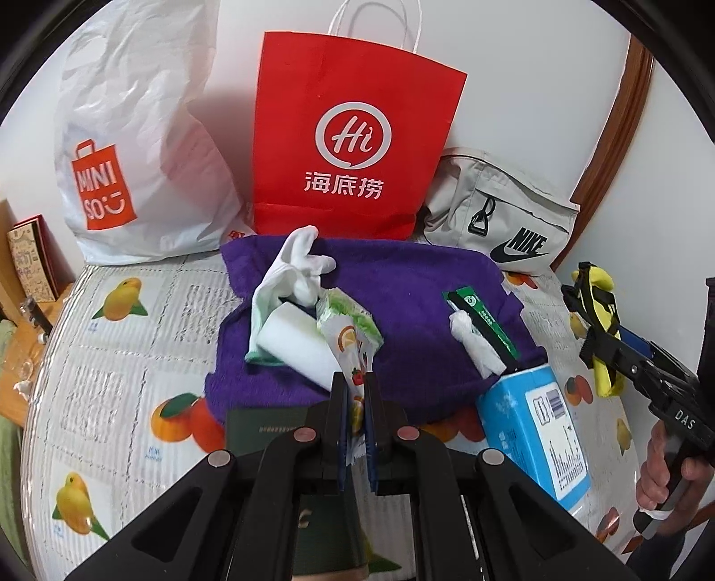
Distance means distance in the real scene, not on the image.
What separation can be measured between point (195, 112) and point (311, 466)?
1.477ft

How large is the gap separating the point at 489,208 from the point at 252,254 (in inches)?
13.33

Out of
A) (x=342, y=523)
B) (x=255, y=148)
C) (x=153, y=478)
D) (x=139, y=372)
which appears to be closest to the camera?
(x=342, y=523)

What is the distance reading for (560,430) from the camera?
7.58 inches

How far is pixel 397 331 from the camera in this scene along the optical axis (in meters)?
0.298

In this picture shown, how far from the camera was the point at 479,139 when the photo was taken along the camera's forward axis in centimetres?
39.2

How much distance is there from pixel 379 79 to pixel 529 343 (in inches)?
14.00

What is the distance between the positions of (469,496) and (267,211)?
0.358m

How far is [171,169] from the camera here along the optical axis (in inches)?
7.55

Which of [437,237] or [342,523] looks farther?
[437,237]

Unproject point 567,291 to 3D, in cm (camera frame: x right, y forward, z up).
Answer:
(15.9, 15.7, 1.4)

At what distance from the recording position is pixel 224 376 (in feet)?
0.585

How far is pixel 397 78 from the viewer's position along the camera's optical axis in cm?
21.3

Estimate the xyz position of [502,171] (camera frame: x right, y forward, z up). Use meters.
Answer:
(0.219, 0.324, 0.204)

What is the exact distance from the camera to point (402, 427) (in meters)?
0.081

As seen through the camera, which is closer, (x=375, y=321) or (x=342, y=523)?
(x=342, y=523)

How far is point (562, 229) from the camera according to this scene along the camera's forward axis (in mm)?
401
